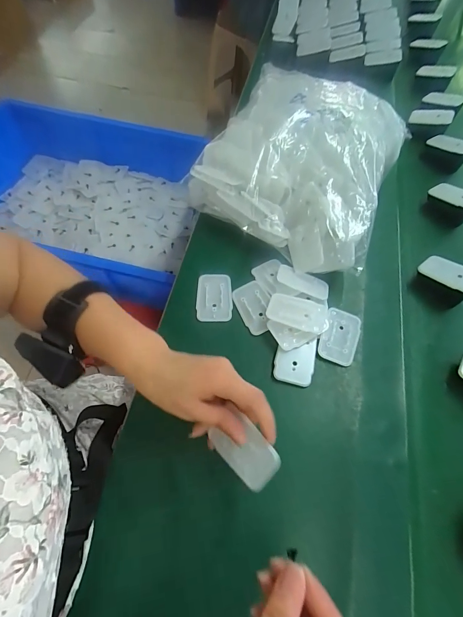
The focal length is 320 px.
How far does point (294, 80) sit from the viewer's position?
0.463 meters

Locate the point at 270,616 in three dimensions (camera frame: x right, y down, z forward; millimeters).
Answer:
(23, 181, 191)

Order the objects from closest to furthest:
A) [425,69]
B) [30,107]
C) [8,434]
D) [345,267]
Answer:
1. [8,434]
2. [345,267]
3. [425,69]
4. [30,107]

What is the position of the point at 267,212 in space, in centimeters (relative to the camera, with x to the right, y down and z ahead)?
(4.7, -12.7, 42.4)

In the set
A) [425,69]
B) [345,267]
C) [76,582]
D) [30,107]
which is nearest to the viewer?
[76,582]

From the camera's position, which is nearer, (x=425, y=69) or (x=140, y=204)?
(x=425, y=69)

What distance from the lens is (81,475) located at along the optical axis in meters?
0.314

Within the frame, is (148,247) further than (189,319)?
Yes

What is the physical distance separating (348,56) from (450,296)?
50.0 cm

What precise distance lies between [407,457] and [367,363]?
4.01 inches

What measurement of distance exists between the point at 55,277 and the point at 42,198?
52.7cm

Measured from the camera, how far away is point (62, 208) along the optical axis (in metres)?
0.722

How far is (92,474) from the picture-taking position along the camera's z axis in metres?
0.323

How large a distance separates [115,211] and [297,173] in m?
0.466

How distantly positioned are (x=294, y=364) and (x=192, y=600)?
0.775 feet

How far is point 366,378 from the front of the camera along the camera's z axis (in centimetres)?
36.9

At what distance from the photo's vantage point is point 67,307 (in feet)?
0.999

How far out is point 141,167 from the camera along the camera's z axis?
793mm

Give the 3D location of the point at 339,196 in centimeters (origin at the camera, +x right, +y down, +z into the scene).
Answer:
(13.7, -14.2, 40.6)

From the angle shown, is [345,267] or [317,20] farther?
[317,20]

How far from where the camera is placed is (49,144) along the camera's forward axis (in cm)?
76.2

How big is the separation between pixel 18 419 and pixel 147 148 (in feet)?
2.315

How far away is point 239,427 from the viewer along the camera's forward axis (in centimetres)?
27.5
